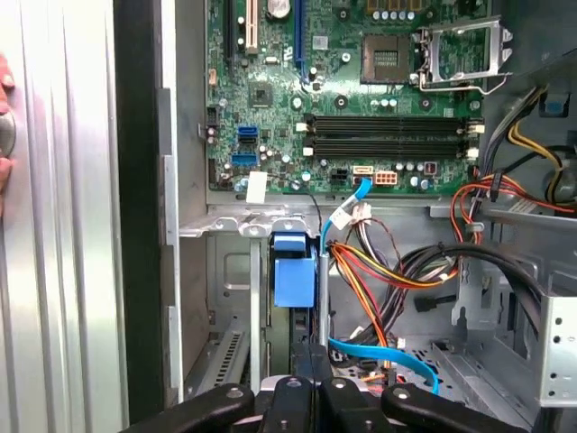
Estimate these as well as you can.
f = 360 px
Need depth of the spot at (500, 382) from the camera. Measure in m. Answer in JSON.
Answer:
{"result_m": 0.282}
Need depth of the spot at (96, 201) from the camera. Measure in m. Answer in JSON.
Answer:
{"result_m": 0.348}
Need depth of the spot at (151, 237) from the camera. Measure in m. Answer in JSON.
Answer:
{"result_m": 0.173}
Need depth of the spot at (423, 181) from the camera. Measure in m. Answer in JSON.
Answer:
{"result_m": 0.314}
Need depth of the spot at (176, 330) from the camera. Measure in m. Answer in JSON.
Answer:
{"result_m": 0.184}
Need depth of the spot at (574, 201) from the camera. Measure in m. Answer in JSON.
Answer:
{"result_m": 0.317}
